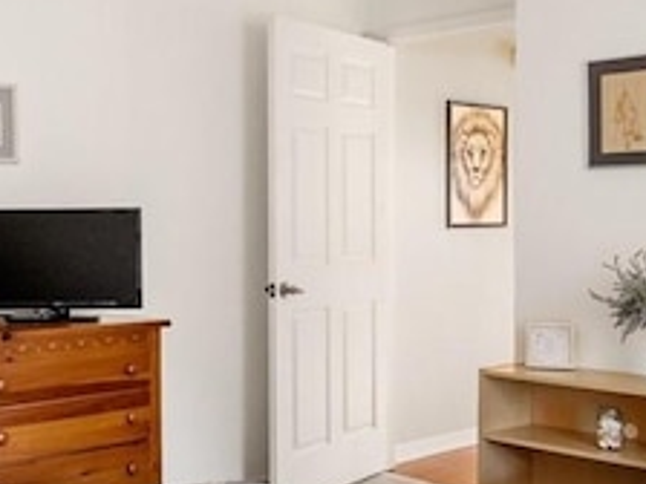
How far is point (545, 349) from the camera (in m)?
3.389
